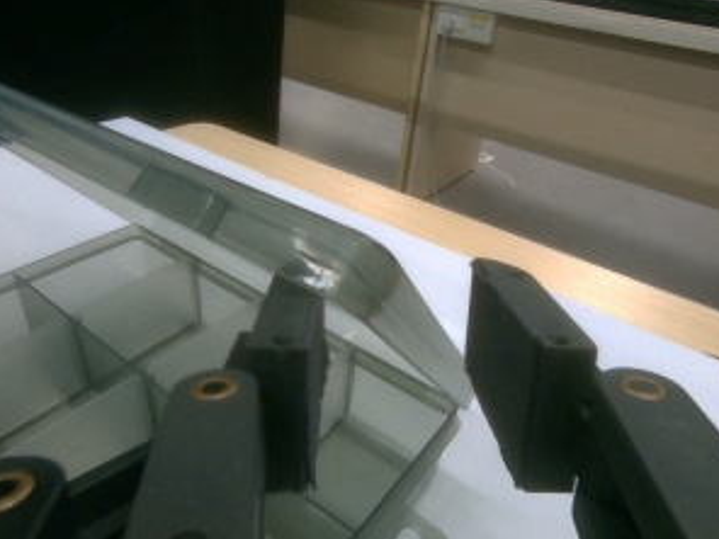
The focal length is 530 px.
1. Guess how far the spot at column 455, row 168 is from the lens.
Approx. 2.14 m
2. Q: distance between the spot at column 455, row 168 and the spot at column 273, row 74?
Approx. 1.02 m
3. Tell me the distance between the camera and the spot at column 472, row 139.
Approx. 2.15 m
